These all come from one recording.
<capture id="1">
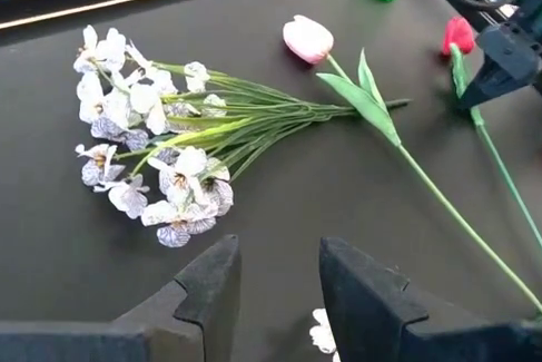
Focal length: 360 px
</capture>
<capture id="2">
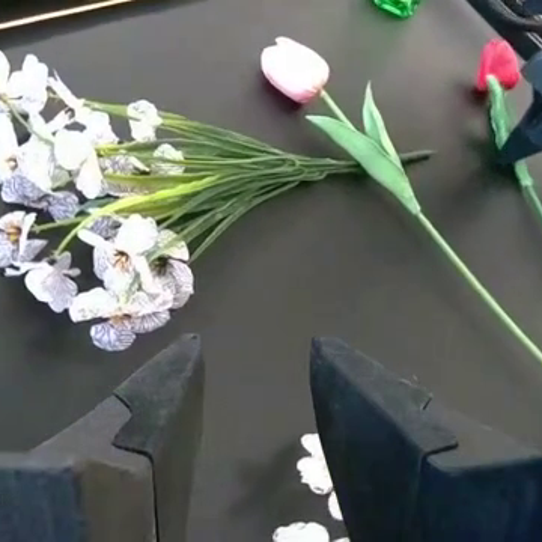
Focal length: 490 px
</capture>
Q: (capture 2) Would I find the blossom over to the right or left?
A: left
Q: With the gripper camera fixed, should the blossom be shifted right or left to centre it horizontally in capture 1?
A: right
